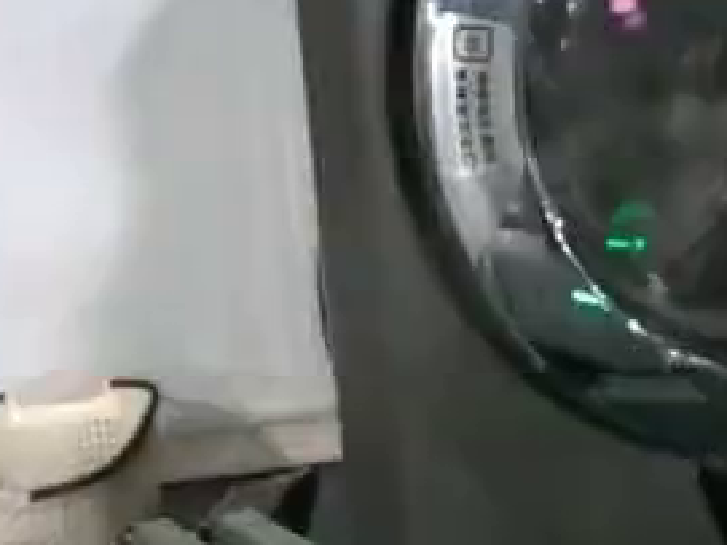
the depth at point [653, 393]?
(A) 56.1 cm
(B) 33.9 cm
A
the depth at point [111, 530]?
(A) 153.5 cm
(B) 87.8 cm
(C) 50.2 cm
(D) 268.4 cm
B
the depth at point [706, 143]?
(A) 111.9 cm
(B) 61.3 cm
B
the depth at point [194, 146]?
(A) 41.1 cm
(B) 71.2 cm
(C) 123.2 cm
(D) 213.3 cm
C
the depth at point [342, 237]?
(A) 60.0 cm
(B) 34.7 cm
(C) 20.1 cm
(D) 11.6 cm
A
